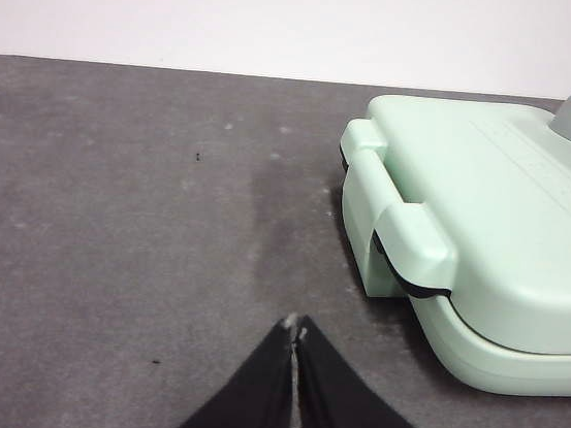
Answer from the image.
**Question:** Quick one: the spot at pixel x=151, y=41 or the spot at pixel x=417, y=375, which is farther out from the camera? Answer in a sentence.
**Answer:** The spot at pixel x=151, y=41 sits farther back.

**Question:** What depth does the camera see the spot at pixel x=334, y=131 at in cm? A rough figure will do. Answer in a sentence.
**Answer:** I'd say 54 cm.

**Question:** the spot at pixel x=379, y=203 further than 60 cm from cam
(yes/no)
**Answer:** No

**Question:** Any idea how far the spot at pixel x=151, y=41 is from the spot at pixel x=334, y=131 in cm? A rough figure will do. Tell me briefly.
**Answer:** Around 31 cm, point to point.

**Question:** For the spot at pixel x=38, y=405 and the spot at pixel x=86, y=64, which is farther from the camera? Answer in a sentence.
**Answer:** The spot at pixel x=86, y=64 is farther.

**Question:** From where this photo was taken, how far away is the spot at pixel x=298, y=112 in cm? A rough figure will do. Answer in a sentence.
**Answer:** That's 58 cm.

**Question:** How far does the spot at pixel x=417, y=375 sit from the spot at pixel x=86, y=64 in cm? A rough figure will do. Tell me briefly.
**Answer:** About 61 cm apart.

